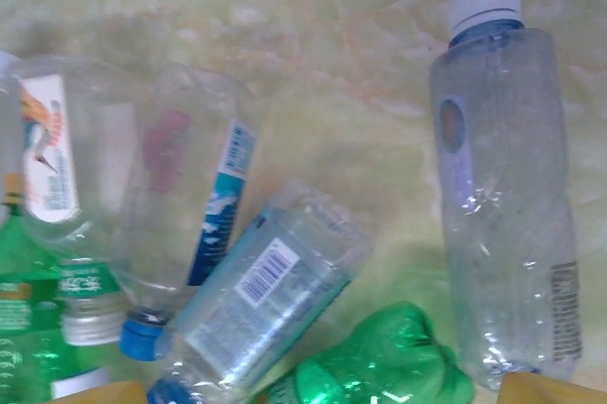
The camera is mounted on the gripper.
If the camera image were flipped horizontally, on which side of the green bottle at (386, 387) would the white barcode label at (276, 261) appear, left or right?
Answer:
right
If a robot sorting these two by position mixed up its rule and ordered them right-to-left instead of left-to-right, which comes first, the green bottle at (386, 387) or the white barcode label at (276, 261)?
Answer:
the green bottle
